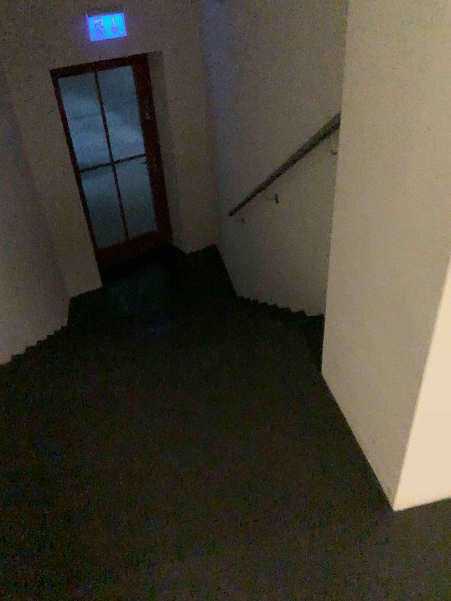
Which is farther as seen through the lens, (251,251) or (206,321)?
(251,251)

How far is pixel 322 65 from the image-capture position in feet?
6.50

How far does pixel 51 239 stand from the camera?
459 cm

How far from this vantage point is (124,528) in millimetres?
1433

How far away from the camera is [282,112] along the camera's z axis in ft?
8.38

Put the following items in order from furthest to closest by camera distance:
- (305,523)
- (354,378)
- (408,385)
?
1. (354,378)
2. (305,523)
3. (408,385)

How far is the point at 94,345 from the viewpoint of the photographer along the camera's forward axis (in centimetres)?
254

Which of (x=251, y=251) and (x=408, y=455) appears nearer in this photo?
(x=408, y=455)

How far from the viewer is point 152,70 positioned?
4531mm

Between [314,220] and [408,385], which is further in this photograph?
[314,220]

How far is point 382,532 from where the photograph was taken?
1380mm

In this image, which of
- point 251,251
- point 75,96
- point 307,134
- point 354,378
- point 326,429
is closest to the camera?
point 354,378

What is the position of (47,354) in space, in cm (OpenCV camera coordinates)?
(-90, 31, 254)

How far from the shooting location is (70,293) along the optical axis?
486 cm

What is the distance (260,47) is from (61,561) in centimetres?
256

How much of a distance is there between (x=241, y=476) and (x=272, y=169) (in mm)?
1891

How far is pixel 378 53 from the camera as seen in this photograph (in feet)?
3.58

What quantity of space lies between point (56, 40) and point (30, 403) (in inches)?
128

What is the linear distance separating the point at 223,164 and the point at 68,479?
10.4 ft

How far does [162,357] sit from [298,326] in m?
0.76

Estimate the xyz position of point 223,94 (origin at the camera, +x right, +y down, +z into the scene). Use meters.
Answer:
(-0.01, -1.53, 3.82)

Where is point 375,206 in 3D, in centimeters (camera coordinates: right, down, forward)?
(37, -21, 121)

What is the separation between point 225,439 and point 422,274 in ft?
3.00
